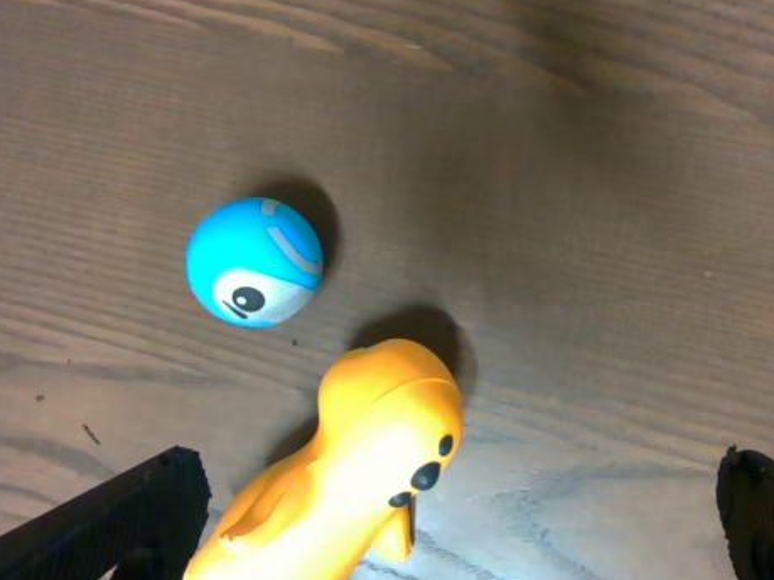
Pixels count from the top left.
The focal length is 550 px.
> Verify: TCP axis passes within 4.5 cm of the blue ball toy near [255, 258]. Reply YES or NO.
NO
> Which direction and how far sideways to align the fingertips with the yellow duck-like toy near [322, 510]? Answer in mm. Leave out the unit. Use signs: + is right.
-51
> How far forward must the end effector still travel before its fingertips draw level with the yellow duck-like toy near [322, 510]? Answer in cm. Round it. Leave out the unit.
8
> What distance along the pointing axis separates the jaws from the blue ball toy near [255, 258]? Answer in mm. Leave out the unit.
137
